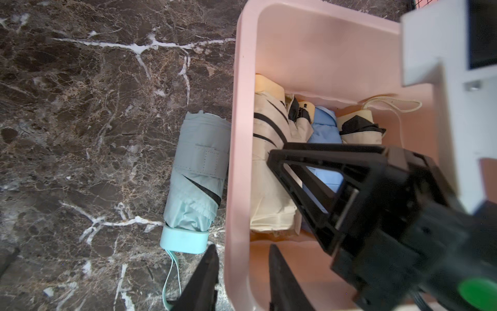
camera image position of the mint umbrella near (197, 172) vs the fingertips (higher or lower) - higher
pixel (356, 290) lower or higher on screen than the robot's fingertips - lower
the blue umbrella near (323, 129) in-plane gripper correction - 11.0 cm to the right / 0.9 cm up
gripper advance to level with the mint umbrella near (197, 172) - 10.9 cm
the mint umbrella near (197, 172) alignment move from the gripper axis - 5.3 cm to the left / 2.0 cm down
